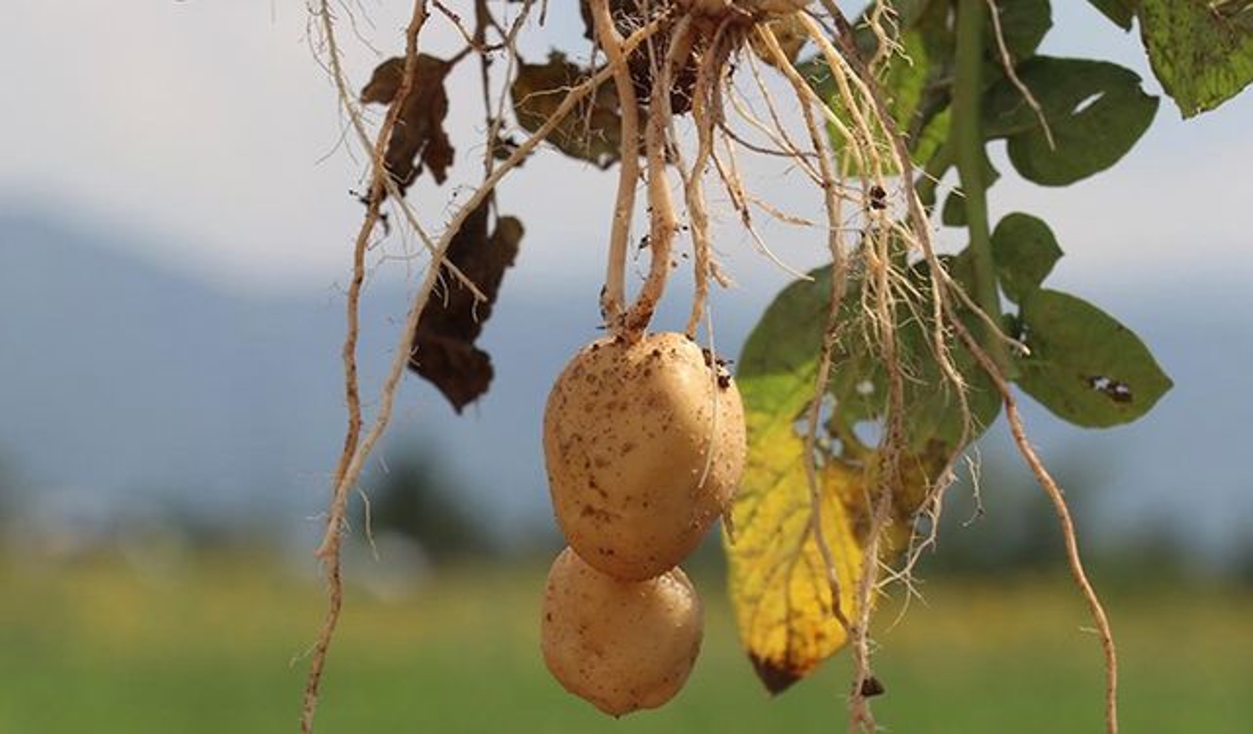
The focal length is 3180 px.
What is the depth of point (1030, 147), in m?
0.883
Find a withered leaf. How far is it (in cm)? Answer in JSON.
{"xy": [464, 312], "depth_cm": 85.8}
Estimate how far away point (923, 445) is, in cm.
83.3
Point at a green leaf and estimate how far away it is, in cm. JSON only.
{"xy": [840, 478], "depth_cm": 87.9}
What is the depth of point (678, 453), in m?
0.713
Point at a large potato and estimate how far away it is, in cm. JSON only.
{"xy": [641, 451], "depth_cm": 71.1}
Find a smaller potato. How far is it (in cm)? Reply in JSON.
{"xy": [619, 635], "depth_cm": 73.8}
